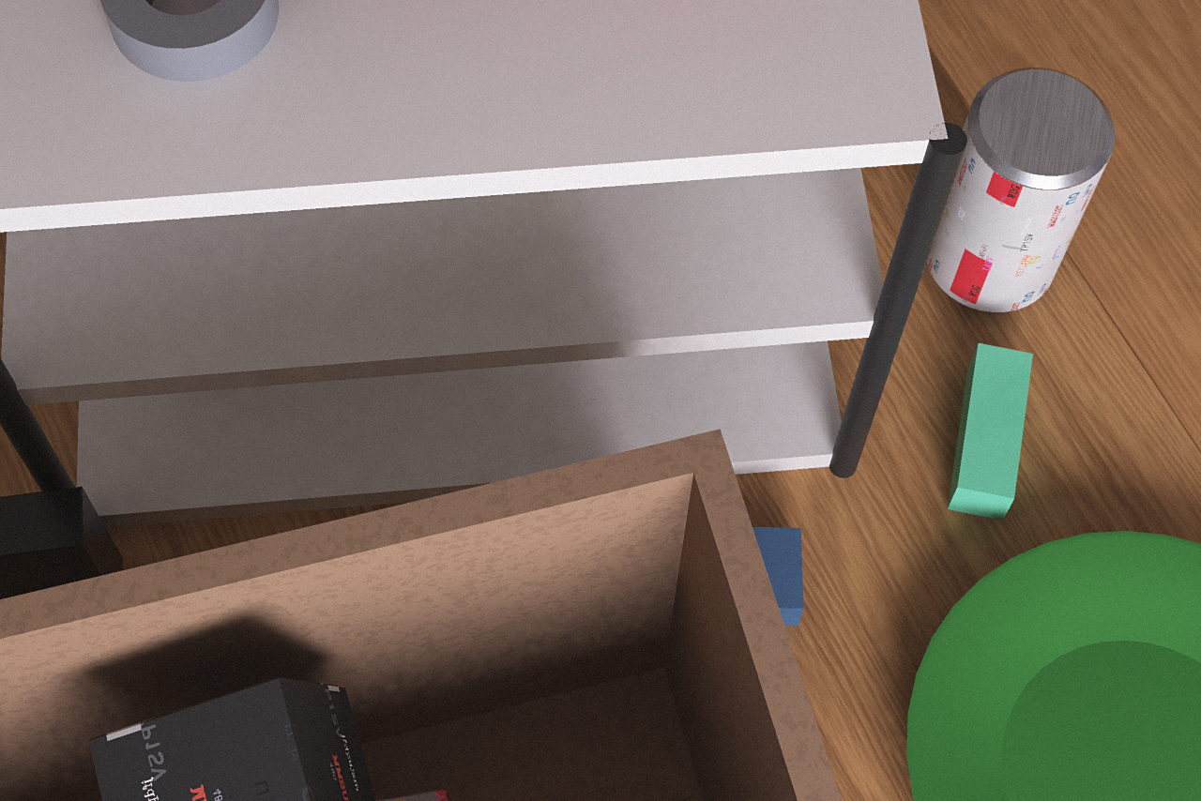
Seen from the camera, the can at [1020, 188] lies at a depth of eighty-four centimetres.
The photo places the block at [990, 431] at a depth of eighty-nine centimetres.
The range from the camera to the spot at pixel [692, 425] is ninety centimetres.
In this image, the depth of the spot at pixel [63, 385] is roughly seventy-six centimetres.
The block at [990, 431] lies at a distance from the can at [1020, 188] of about twelve centimetres.
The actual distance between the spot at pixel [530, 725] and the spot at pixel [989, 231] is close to thirty-one centimetres.
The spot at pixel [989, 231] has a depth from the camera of eighty-eight centimetres.
